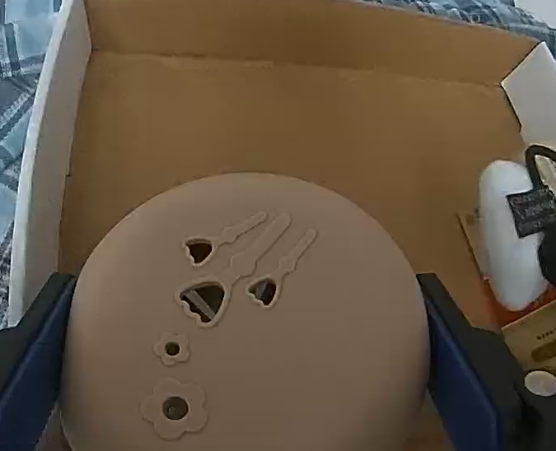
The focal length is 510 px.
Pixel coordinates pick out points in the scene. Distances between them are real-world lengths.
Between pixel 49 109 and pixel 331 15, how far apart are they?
0.426 feet

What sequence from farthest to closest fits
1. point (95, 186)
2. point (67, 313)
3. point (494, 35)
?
point (494, 35) > point (95, 186) > point (67, 313)

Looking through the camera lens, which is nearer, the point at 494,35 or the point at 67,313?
the point at 67,313

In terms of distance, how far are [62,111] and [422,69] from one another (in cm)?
17.9

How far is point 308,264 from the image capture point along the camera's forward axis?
10.9cm

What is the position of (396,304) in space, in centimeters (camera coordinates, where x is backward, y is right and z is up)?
(-10.5, 2.5, -1.7)

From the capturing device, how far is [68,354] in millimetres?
98

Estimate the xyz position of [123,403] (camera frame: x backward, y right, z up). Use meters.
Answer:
(-0.092, -0.029, -0.036)

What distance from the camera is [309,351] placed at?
0.327ft

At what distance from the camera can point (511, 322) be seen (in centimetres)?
19.8

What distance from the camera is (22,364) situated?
0.08 metres

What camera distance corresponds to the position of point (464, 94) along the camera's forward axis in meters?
0.26

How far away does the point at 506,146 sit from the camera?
0.820 feet

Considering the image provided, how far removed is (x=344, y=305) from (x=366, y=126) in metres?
0.14

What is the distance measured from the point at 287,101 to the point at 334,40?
0.04 m

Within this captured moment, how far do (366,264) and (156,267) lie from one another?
1.78 inches

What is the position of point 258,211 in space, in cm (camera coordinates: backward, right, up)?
(-11.4, -0.4, 0.3)

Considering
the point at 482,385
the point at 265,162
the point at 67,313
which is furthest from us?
the point at 265,162

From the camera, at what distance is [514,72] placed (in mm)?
257

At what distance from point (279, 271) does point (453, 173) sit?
0.15 meters

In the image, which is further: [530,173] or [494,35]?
[494,35]

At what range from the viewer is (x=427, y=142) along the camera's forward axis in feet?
0.77
